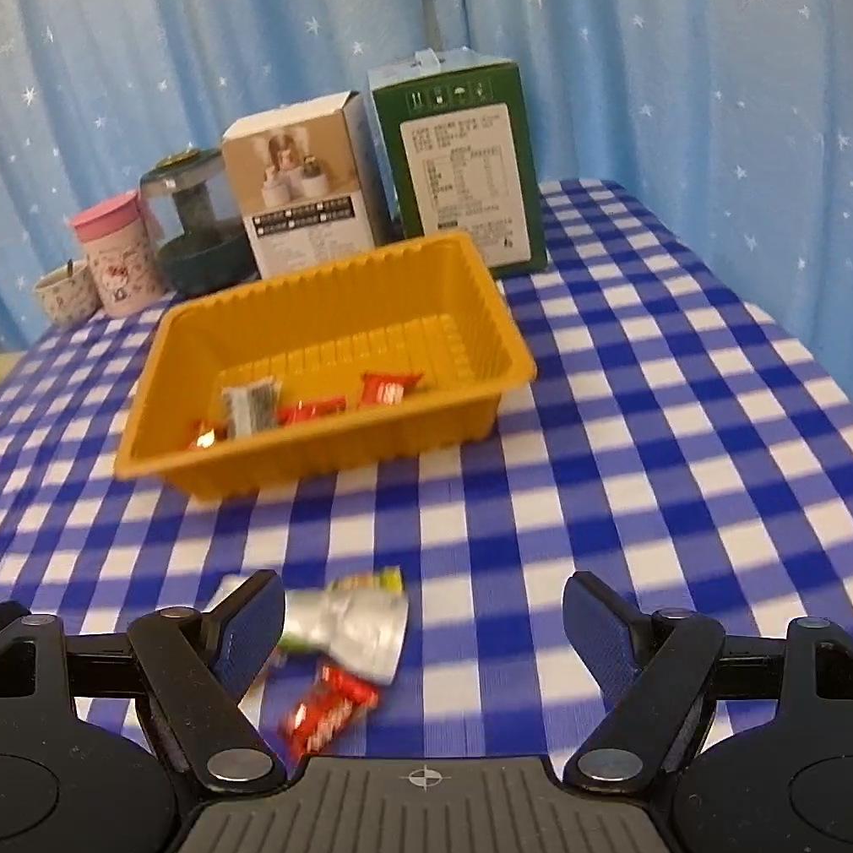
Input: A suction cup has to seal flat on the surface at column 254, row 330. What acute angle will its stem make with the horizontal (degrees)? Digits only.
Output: 11
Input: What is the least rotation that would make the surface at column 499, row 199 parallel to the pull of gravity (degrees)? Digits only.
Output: 2
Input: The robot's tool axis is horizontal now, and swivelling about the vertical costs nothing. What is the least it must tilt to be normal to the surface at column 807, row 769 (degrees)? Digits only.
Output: 59
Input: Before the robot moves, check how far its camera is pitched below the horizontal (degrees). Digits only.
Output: 39
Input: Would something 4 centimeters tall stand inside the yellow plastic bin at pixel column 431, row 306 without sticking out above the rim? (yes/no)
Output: Yes.
